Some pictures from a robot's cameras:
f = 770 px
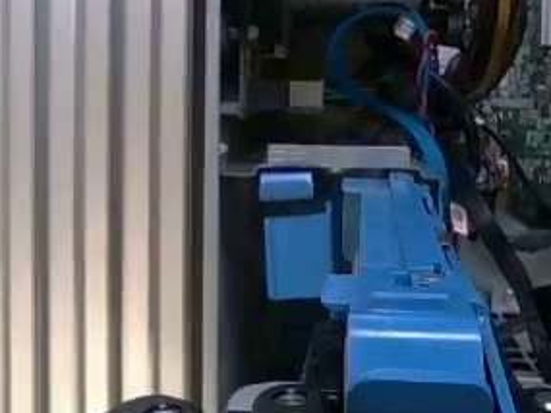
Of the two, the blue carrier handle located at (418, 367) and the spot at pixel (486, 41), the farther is the spot at pixel (486, 41).
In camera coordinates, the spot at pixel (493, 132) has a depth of 35.9 centimeters.
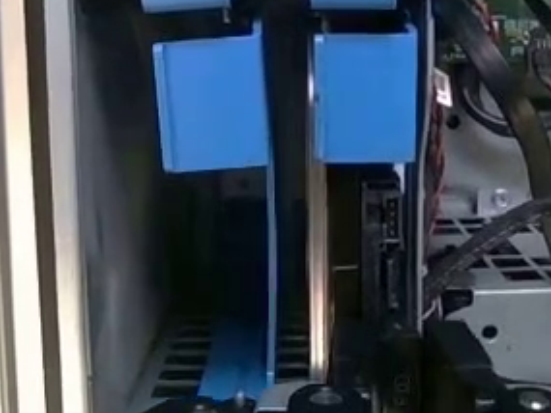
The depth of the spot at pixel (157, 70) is 15.0 centimeters.
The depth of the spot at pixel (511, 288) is 22.0 centimeters.
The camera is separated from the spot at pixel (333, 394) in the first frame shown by 11.9 centimeters.
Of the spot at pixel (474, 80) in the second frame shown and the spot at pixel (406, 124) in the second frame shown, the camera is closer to the spot at pixel (406, 124) in the second frame shown.
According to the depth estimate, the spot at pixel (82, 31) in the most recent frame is 14.4 centimeters from the camera.
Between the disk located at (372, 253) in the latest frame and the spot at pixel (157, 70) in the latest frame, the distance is 5.8 centimeters.
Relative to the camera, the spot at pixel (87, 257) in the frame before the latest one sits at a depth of 41.2 centimeters.
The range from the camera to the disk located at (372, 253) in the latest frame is 16.3 centimeters.
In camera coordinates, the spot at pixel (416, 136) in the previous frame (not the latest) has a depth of 27.8 centimeters.
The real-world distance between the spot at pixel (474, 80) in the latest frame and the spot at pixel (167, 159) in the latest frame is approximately 16.8 centimeters.
